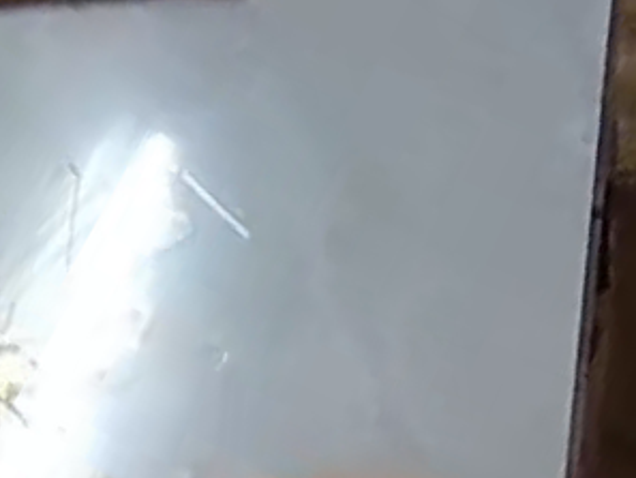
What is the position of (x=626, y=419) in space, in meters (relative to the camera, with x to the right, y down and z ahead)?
(0.179, 0.104, 0.755)

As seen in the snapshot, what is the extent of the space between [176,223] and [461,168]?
118mm

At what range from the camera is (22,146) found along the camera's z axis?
558mm

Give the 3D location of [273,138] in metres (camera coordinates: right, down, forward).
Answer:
(-0.019, -0.043, 0.542)

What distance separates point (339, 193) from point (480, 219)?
58 millimetres

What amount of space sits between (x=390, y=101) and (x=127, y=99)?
0.377 ft

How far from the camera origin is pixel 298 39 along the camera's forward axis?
1.902 feet

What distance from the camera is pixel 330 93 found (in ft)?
1.826

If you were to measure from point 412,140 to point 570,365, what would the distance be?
120mm

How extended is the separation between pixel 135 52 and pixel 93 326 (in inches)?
5.79

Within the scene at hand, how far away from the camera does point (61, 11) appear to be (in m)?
0.612

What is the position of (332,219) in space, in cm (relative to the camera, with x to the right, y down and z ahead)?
(0.6, -0.8, 51.9)

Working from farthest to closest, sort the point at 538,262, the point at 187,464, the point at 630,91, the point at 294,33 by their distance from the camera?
the point at 630,91, the point at 294,33, the point at 538,262, the point at 187,464

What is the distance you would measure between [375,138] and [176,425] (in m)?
0.153

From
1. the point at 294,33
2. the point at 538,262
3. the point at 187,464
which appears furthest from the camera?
the point at 294,33

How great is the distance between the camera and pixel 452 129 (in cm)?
53.4

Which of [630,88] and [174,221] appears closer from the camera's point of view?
[174,221]

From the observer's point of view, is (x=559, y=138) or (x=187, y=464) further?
(x=559, y=138)

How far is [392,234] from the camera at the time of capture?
517mm

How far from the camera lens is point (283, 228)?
51.7cm

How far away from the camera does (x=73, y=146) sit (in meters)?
0.551

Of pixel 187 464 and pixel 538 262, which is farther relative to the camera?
pixel 538 262

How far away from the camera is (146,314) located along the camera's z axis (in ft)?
1.609
